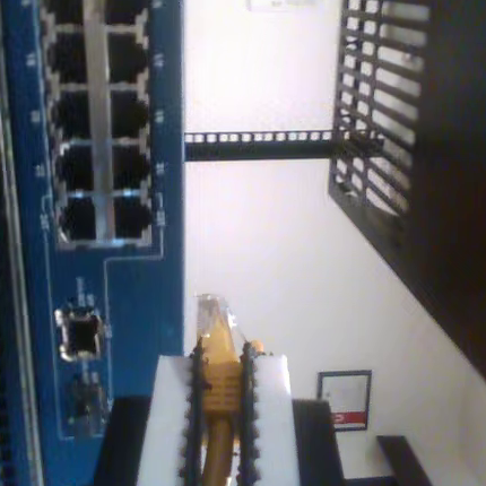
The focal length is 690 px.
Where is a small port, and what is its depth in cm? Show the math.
Pixel: (128, 111)
Endpoints: (129, 92), (129, 137)
Apparent size = 137 - 92 = 45 px
True size ≈ 1.2 cm
Distance from the camera = focal length × true size / apparent size = 690 × 1.2 / 45 = 18.4 cm
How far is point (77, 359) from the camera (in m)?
0.20
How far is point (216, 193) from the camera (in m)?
2.88
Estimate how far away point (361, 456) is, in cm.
388.4
